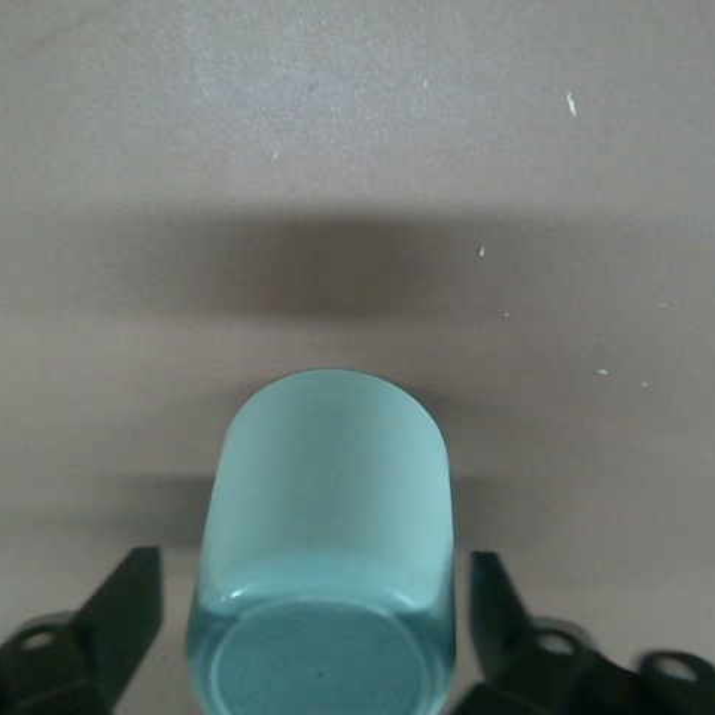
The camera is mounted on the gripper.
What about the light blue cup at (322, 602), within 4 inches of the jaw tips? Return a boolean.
True
